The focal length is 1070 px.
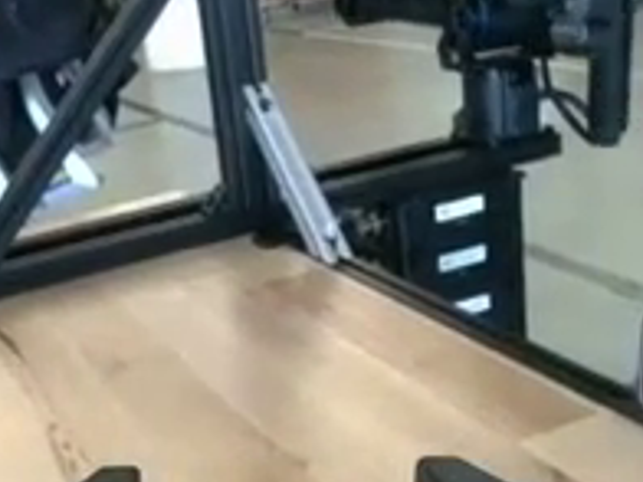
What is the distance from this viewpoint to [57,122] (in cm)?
73.8

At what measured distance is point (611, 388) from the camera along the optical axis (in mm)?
512

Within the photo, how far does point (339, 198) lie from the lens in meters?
0.837

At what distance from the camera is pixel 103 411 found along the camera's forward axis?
55.0cm

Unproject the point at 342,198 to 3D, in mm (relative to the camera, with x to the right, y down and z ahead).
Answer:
(13, -32, 835)

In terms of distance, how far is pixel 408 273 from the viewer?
2.826 feet

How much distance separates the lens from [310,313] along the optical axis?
64.8 cm

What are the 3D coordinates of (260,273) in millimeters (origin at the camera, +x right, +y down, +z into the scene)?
(-44, 23, 732)

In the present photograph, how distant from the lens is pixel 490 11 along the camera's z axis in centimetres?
86.1

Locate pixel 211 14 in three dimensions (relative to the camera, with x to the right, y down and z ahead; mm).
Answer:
(-79, -157, 752)

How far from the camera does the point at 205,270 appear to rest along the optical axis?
0.754 metres

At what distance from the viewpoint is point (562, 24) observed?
0.856 meters
